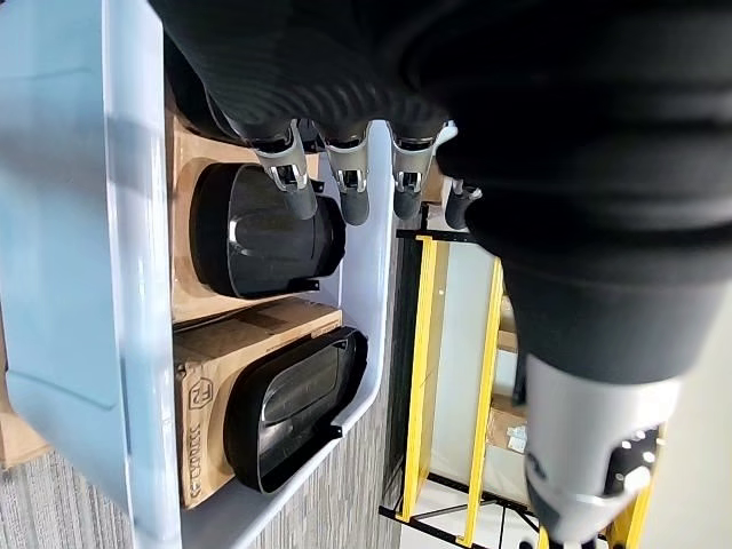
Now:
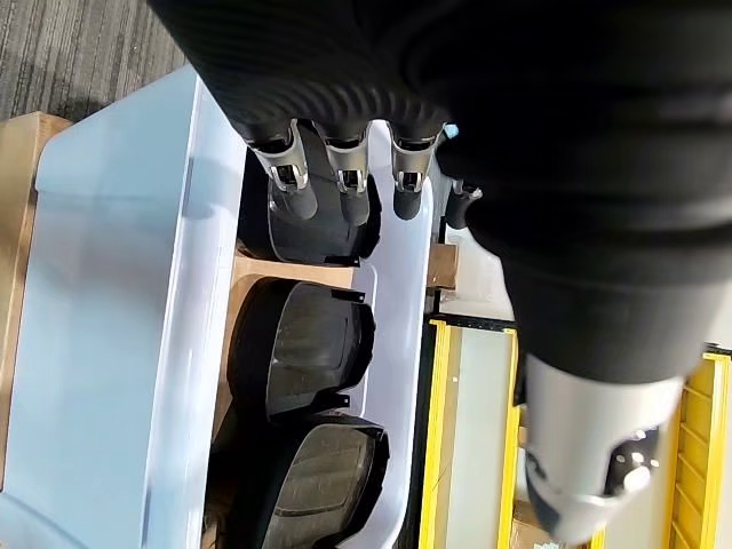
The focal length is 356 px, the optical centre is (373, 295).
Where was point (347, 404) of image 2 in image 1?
[317, 288]
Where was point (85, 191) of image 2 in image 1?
[24, 72]
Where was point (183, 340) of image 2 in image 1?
[130, 200]
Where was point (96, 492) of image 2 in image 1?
[84, 347]
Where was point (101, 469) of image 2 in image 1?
[84, 327]
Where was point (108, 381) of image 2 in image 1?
[75, 251]
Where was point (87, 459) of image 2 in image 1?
[72, 322]
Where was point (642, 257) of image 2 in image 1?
on the gripper
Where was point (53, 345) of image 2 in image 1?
[24, 230]
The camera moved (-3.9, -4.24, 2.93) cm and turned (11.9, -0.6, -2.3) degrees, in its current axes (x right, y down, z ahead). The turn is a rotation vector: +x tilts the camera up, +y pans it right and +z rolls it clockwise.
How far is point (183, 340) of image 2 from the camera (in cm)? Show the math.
In image 1: (130, 200)
Lens distortion: small
Corrected for the turn = (130, 200) rotated by (-11.9, 0.6, 2.3) degrees = (146, 267)
Disparity in y = 267 - 340 = -73 px
Pixels from centre = 267 - 295 = -28 px
Depth = (focal length * move down - pixels from centre * move ahead) / disparity = (356 * (-4.24) - (-28) * 2.93) / (-73) = (-1509.44 - (-82.04)) / (-73) = -1427.4 / (-73) = 19.6 cm
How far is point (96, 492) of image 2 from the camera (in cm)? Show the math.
In image 1: (84, 347)
Lens distortion: small
Corrected for the turn = (84, 347) rotated by (-11.9, 0.6, 2.3) degrees = (72, 413)
Disparity in y = 413 - 492 = -79 px
Pixels from centre = 413 - 295 = 118 px
Depth = (focal length * move down - pixels from centre * move ahead) / disparity = (356 * (-4.24) - 118 * 2.93) / (-79) = (-1509.44 - 345.74) / (-79) = -1855.18 / (-79) = 23.5 cm
